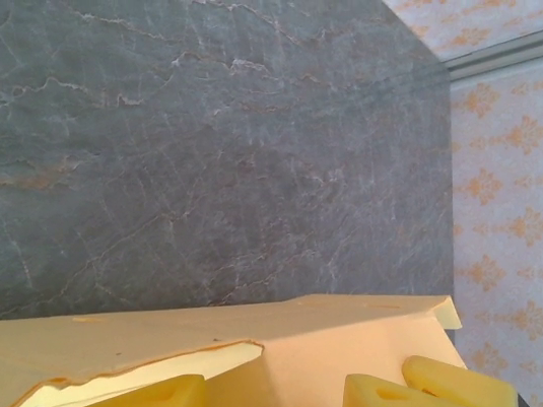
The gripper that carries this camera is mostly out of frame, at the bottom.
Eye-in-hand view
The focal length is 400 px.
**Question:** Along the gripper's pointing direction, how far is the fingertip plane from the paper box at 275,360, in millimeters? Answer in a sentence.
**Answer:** Looking down the gripper's axis, the fingertips are behind the paper box at 275,360 by 14 mm.

